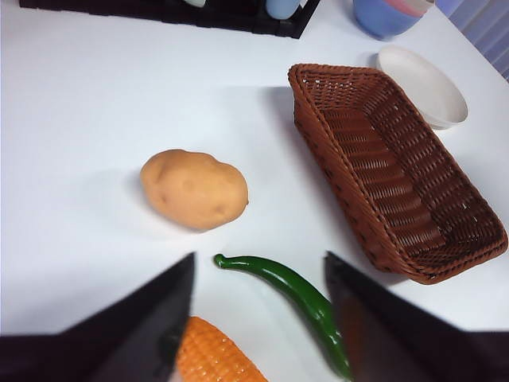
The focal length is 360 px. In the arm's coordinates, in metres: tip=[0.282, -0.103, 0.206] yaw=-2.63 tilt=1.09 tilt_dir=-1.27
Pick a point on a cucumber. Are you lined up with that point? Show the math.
Cucumber: pixel (294, 291)
Going straight down, the gripper lands at: (167, 377)
Offset right in the image ≈ 0.093 m
Offset up in the image ≈ 0.069 m
Image right, in the arm's axes = (cos(yaw), sin(yaw)) = (cos(-2.63), sin(-2.63)) = (-0.872, -0.490)
Image up, in the arm's axes = (-sin(yaw), cos(yaw)) = (0.490, -0.872)
Move = offset right * image right + offset up * image up = 0.093 * (-0.872, -0.490) + 0.069 * (0.490, -0.872) = (-0.047, -0.106) m
New position = tip + move = (0.282, -0.103) + (-0.047, -0.106) = (0.235, -0.209) m
Distance to move = sqrt((-0.047)^2 + (-0.106)^2) = 0.116 m
Lined up (within 0.02 m)? 0.116 >= 0.02, so no
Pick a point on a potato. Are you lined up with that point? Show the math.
Potato: pixel (195, 189)
Going straight down, the gripper lands at: (167, 377)
Offset right in the image ≈ -0.011 m (as if seen from straight overhead; perspective puts the point's pixel right of the landing spot)
Offset up in the image ≈ 0.119 m
Image right, in the arm's axes = (cos(yaw), sin(yaw)) = (cos(-2.63), sin(-2.63)) = (-0.872, -0.490)
Image up, in the arm's axes = (-sin(yaw), cos(yaw)) = (0.490, -0.872)
Move = offset right * image right + offset up * image up = -0.011 * (-0.872, -0.490) + 0.119 * (0.490, -0.872) = (0.068, -0.098) m
New position = tip + move = (0.282, -0.103) + (0.068, -0.098) = (0.350, -0.201) m
Distance to move = sqrt(0.068^2 + (-0.098)^2) = 0.119 m
Lined up (within 0.02 m)? 0.119 >= 0.02, so no
